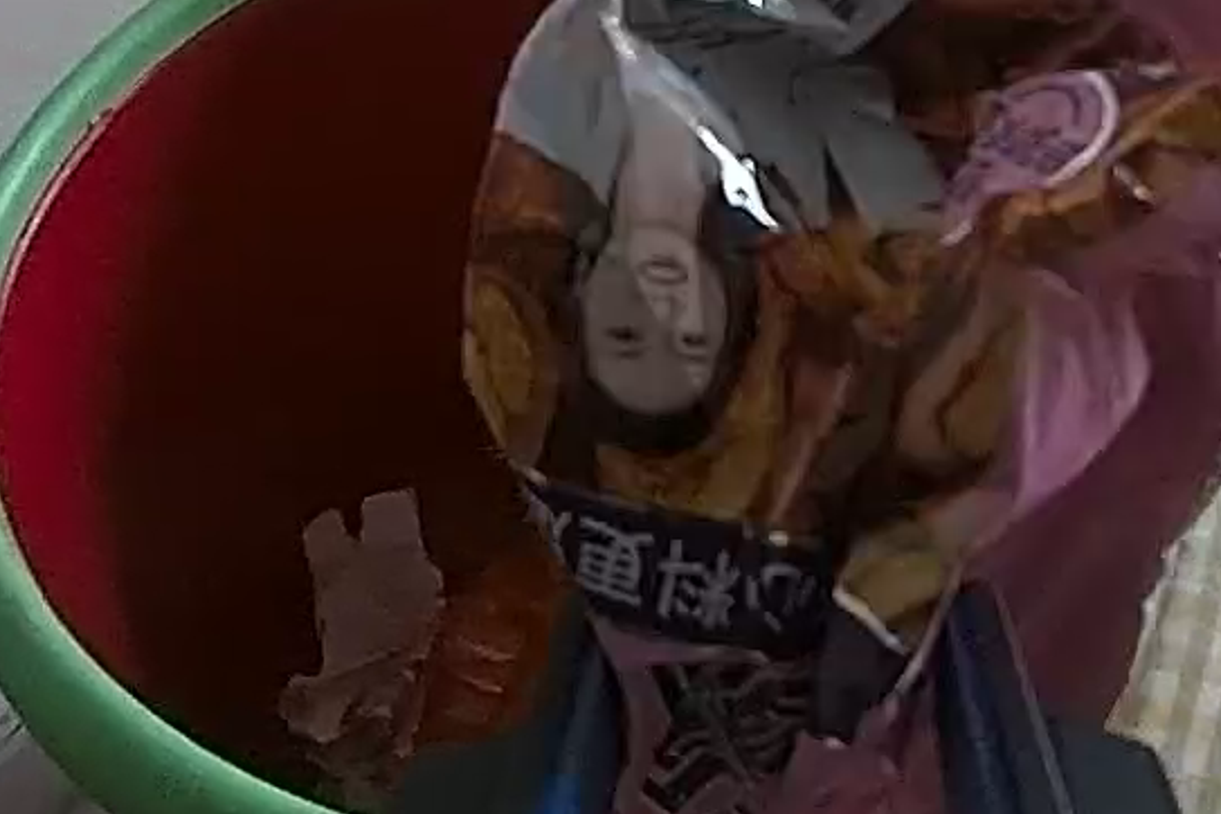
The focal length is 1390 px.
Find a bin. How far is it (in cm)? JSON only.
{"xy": [57, 264], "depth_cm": 26.0}
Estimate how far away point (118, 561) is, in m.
0.293
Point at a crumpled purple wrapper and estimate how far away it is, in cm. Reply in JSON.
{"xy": [911, 264], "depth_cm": 10.0}
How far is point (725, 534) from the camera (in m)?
0.103
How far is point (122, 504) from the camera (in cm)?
30.3
